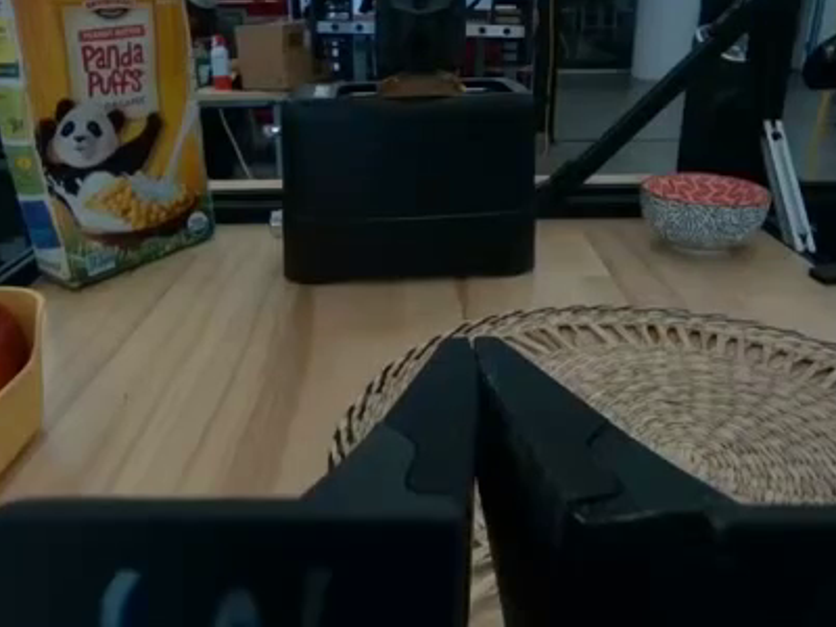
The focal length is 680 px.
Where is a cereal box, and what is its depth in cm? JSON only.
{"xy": [84, 28], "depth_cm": 55.5}
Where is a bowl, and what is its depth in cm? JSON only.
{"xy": [705, 210], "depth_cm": 62.2}
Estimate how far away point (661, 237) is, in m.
0.66
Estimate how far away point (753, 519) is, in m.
0.04
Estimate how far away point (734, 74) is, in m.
0.73
